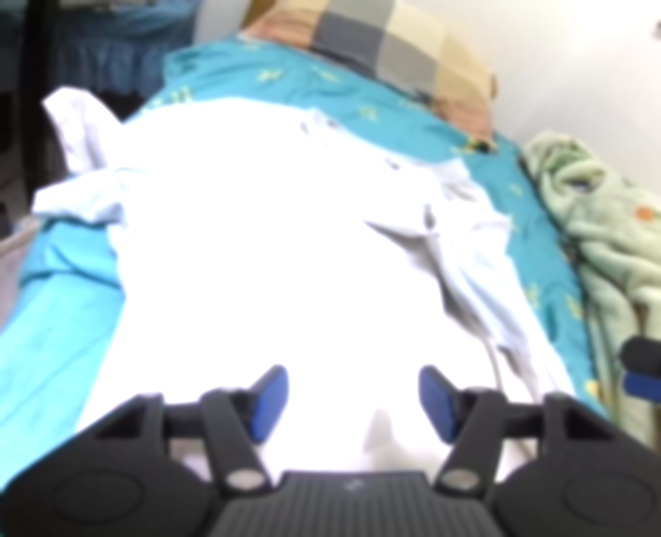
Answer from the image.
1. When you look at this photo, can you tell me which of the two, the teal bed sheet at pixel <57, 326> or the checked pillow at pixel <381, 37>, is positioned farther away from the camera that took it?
the checked pillow
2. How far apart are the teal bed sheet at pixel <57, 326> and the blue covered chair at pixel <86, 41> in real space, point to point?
81.7cm
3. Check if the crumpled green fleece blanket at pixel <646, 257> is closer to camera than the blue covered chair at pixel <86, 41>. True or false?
true
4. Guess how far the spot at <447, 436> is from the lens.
9.9cm
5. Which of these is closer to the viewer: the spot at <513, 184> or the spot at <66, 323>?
the spot at <66, 323>
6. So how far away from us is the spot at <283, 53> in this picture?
68.8cm
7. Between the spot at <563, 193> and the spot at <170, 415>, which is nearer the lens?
the spot at <170, 415>
